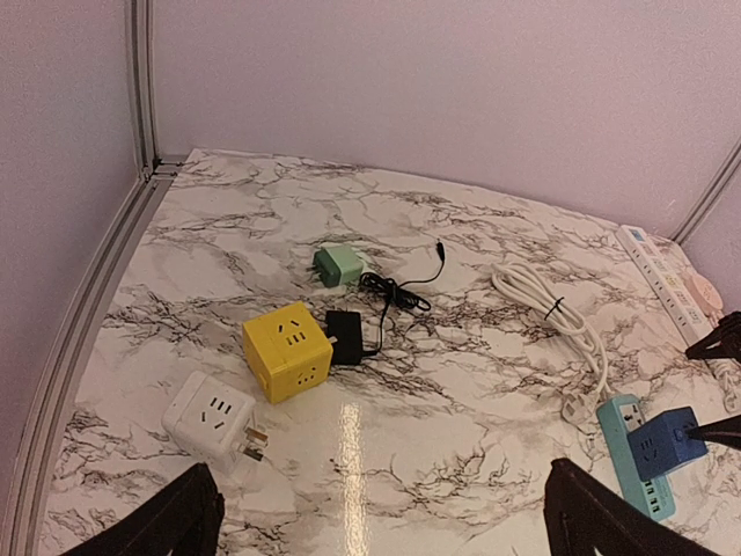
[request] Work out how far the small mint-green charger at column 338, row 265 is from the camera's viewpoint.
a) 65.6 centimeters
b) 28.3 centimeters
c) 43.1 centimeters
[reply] c
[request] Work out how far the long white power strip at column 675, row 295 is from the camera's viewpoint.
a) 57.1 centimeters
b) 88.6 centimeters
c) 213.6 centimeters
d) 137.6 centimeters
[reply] a
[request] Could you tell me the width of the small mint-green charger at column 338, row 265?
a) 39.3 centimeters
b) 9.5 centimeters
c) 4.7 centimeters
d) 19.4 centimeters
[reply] c
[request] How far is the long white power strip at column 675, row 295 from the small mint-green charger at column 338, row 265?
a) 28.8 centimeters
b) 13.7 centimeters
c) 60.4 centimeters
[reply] c
